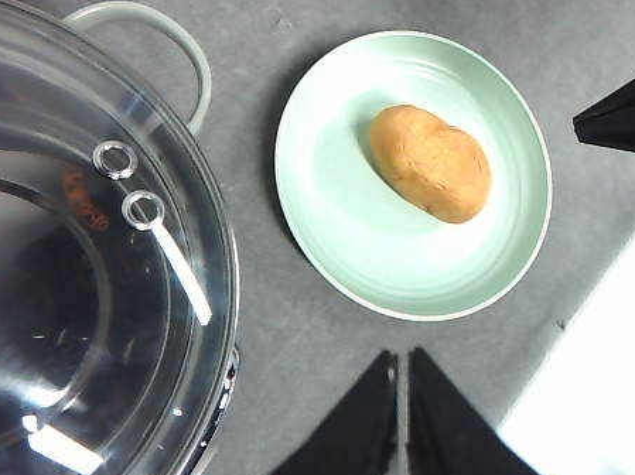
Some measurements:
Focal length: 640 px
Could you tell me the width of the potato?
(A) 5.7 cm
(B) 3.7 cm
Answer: A
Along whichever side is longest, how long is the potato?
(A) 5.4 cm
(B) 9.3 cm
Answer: B
